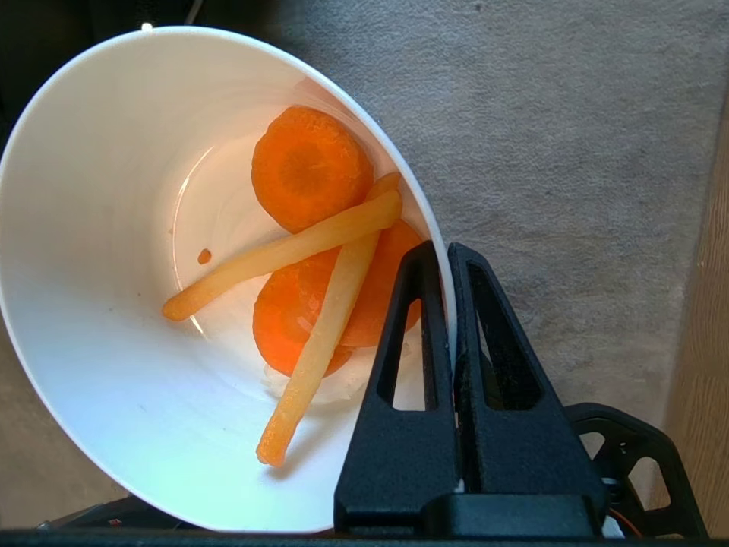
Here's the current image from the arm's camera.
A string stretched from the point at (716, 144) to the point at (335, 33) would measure 57 cm.
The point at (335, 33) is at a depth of 72 cm.
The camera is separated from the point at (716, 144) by 63 cm.
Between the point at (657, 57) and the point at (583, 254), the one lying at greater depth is the point at (583, 254).
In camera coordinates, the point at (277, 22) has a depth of 73 cm.
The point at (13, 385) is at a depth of 110 cm.
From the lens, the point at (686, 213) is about 67 cm away.
